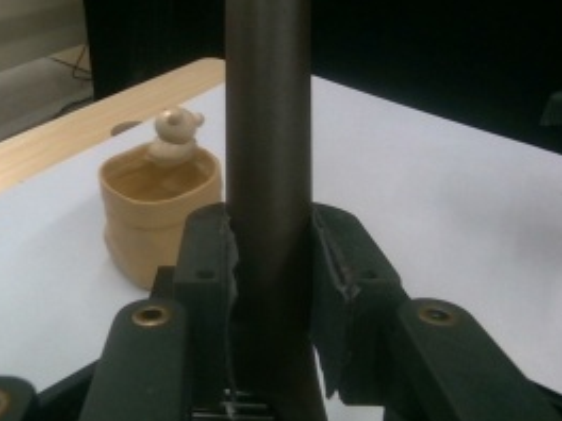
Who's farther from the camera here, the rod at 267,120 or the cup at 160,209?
cup
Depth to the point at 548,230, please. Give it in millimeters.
431
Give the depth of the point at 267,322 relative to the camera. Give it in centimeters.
8.4
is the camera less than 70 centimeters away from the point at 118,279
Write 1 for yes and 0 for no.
1
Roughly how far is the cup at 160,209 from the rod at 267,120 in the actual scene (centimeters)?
19.1
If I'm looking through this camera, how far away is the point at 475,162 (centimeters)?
50.8
